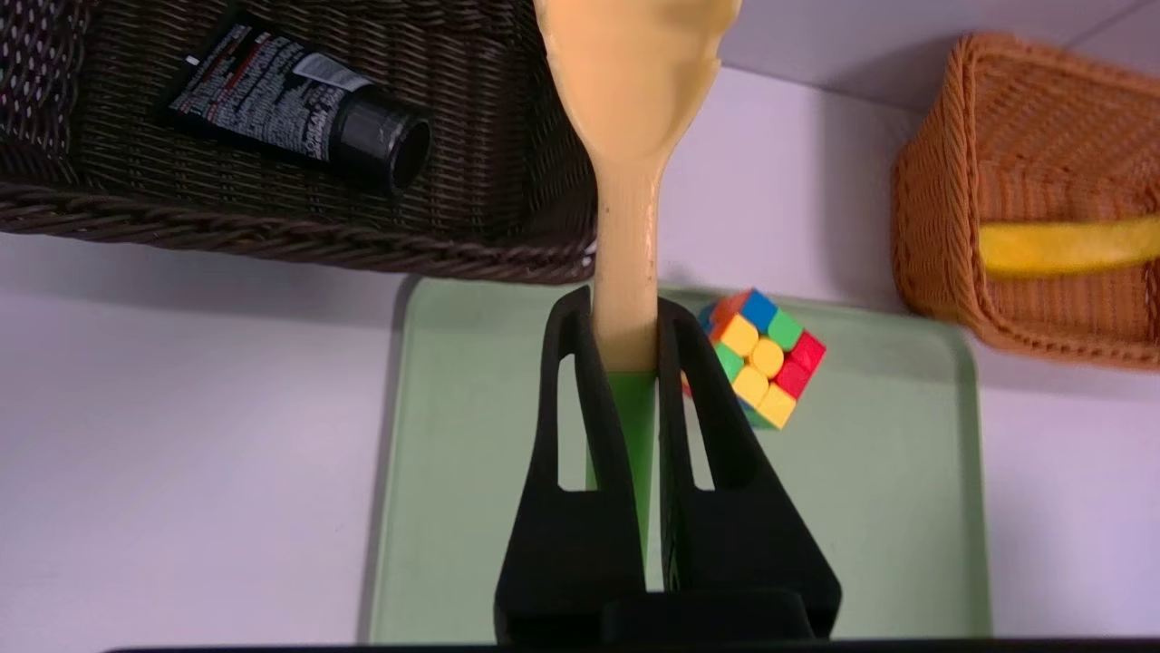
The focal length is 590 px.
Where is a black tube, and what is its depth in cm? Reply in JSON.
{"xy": [300, 101], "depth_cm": 28.0}
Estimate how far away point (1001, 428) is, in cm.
41.6
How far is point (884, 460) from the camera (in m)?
0.38
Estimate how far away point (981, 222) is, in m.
0.43
